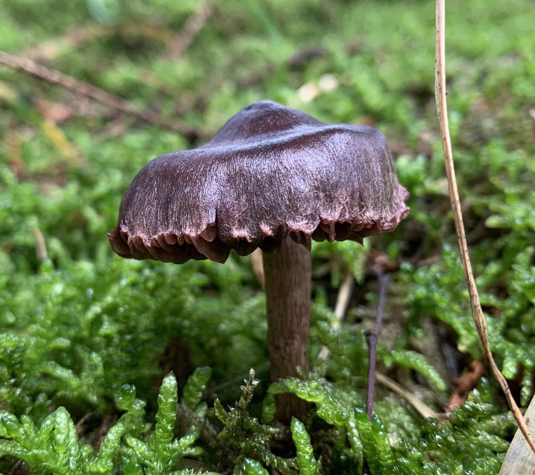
* **the thin dark stem seen at (373, 342) major axis length:** 21 millimetres.
* **the mushroom - width:** 36 millimetres.
* **the mushroom stem seen at (287, 319) width, estimated:** 6 millimetres.
* **depth reading for the mushroom stem seen at (287, 319):** 84 millimetres.
* **depth reading for the dry grass stalk seen at (407, 396):** 89 millimetres.
